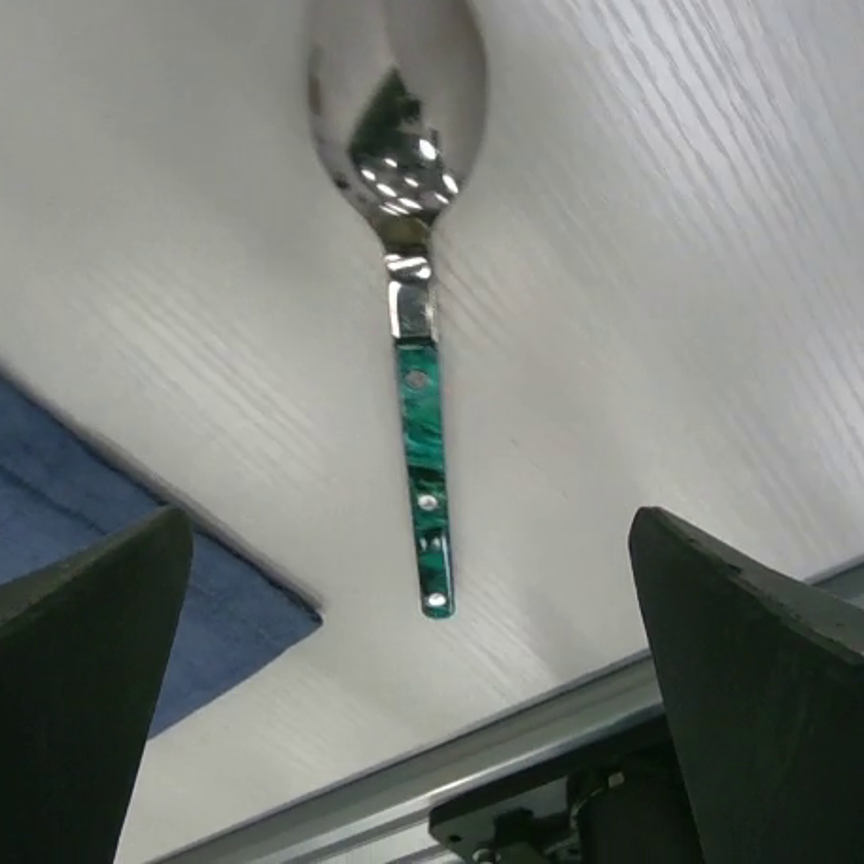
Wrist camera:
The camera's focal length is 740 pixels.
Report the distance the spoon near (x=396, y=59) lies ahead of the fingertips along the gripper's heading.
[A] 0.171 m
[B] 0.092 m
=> [B]
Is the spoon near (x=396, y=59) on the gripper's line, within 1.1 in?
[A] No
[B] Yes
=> [A]
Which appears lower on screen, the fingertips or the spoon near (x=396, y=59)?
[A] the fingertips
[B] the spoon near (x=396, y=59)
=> [A]
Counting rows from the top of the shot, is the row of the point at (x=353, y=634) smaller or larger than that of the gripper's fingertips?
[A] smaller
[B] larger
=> [B]
